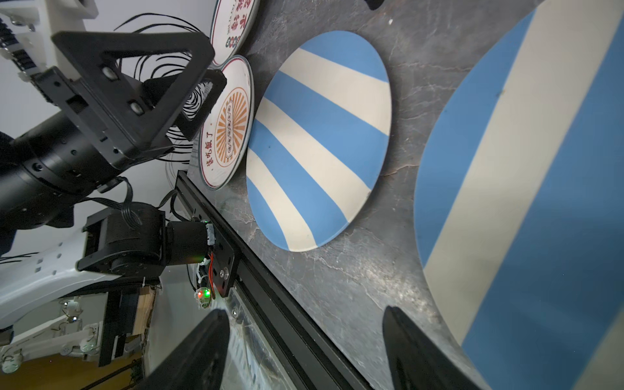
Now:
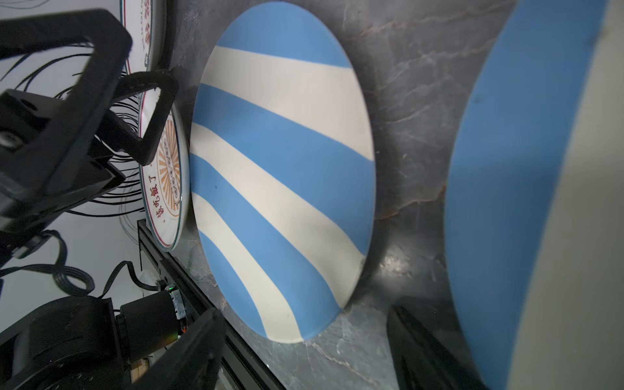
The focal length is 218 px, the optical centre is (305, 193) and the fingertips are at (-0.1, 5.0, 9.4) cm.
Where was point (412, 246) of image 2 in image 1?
[399, 192]
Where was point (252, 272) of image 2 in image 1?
[284, 207]
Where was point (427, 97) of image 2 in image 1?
[426, 108]
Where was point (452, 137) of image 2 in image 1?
[430, 131]
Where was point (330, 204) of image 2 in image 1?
[354, 163]
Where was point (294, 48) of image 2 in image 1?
[355, 63]
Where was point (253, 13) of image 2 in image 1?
[331, 34]
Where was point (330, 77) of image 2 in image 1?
[374, 85]
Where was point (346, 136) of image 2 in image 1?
[376, 122]
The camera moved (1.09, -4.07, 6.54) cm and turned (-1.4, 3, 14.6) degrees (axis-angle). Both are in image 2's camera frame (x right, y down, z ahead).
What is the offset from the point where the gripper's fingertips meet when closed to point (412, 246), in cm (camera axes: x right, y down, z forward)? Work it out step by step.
Match in image 1: (399, 192)
Lens distortion: small
Corrected for the turn = (399, 192) rotated by (1.4, -3, -14.6) degrees = (382, 165)
Shift in y = 165 - 246 = -81 px
Pixels from centre = 165 - 193 = -28 px
Depth = (focal length * move down - pixels from centre * move ahead) / shift = (218 * (-4.07) - (-28) * 6.54) / (-81) = (-887.26 - (-183.12)) / (-81) = -704.14 / (-81) = 8.7 cm
Right of the camera = (x - centre x) * depth / focal length = (412 - 305) * 8.7 / 218 = 4.3 cm
Down from the camera = (y - centre y) * depth / focal length = (246 - 193) * 8.7 / 218 = 2.1 cm
From the fingertips = (right, down, depth) - fingertips = (4.3, 2.1, 8.7) - (-0.1, 5.0, 9.4) = (4.4, -2.9, -0.7) cm
If I closed now, would that point be between the fingertips? no
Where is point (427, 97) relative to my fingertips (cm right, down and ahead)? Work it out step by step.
Match in image 1: (426, 108)
Lens distortion: small
Corrected for the turn = (426, 108) rotated by (1.4, -3, -14.6) degrees = (388, 78)
Shift in x = 388 - 427 = -39 px
Pixels from centre = 388 - 305 = 83 px
Depth = (focal length * move right - pixels from centre * move ahead) / shift = (218 * 1.09 - 83 * 6.54) / (-39) = (237.62 - 542.82) / (-39) = -305.2 / (-39) = 7.8 cm
Right of the camera ~ 4.4 cm
Down from the camera ~ -3.2 cm
From the fingertips = (right, down, depth) - fingertips = (4.4, -3.2, 7.8) - (-0.1, 5.0, 9.4) = (4.5, -8.2, -1.6) cm
If I closed now, would that point be between the fingertips? no
